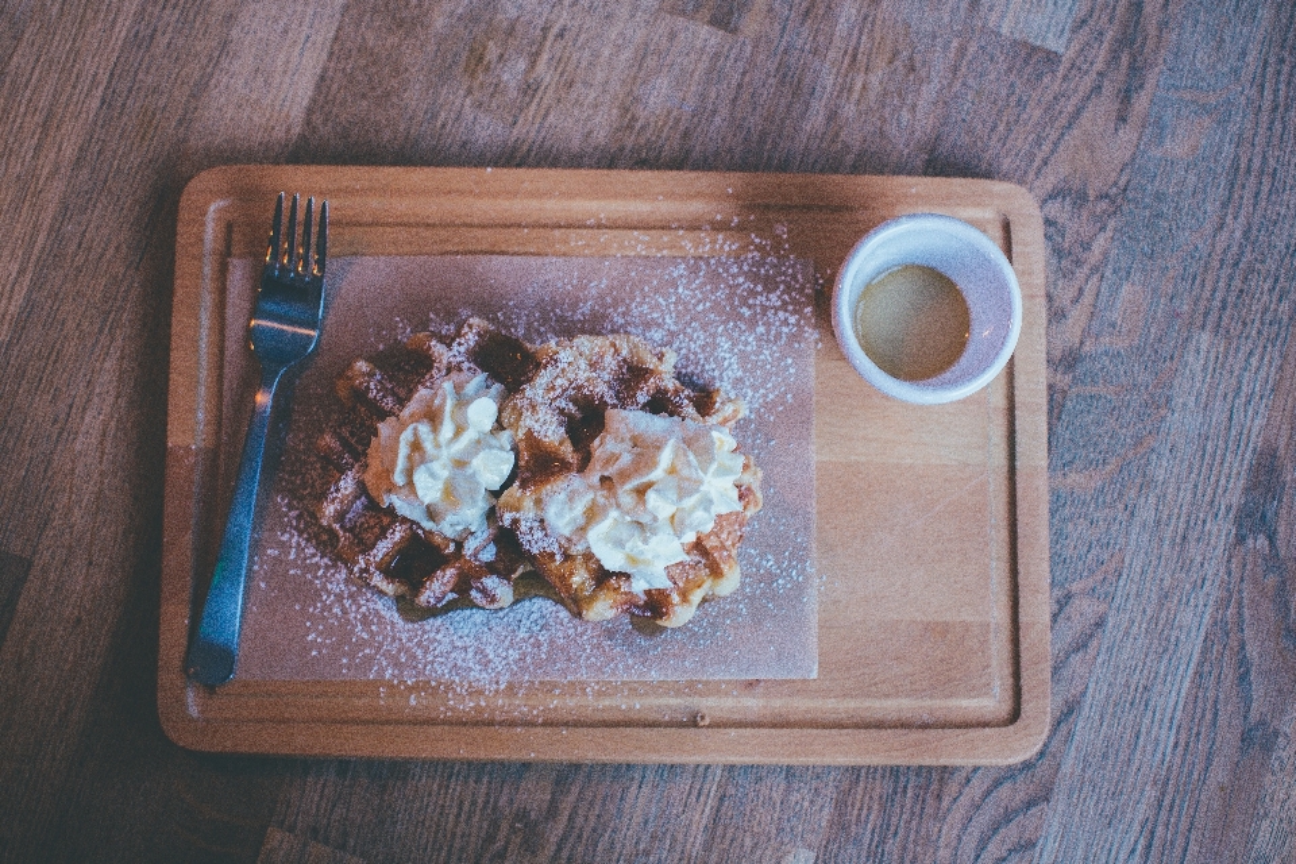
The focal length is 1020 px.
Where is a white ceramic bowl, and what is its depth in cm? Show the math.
Pixel: (964, 273)
Opposite edges: (871, 231), (1001, 370)
Size in pixels = √((1001 − 871)² + (370 − 231)²) = 190 px
Real size ≈ 7.2 cm
Distance = focal length × real size ÷ size in pixels = 1020 × 7.2 ÷ 190 = 38.7 cm
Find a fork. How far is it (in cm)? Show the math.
Pixel: (274, 354)
Opposite edges: (205, 682), (311, 200)
Size in pixels = √((311 − 205)² + (682 − 200)²) = 494 px
Real size ≈ 19.8 cm
Distance = focal length × real size ÷ size in pixels = 1020 × 19.8 ÷ 494 = 40.9 cm
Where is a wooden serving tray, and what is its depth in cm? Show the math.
Pixel: (874, 490)
Opposite edges: (172, 396), (1042, 551)
Size in pixels = √((1042 − 172)² + (551 − 396)²) = 884 px
Real size ≈ 36.1 cm
Distance = focal length × real size ÷ size in pixels = 1020 × 36.1 ÷ 884 = 41.7 cm
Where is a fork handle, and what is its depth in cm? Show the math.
Pixel: (232, 555)
Opposite edges: (208, 685), (270, 371)
Size in pixels = √((270 − 208)² + (685 − 371)²) = 320 px
Real size ≈ 12.5 cm
Distance = focal length × real size ÷ size in pixels = 1020 × 12.5 ÷ 320 = 39.8 cm
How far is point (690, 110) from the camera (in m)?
0.441
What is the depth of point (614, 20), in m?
0.443
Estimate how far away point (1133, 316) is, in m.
0.441
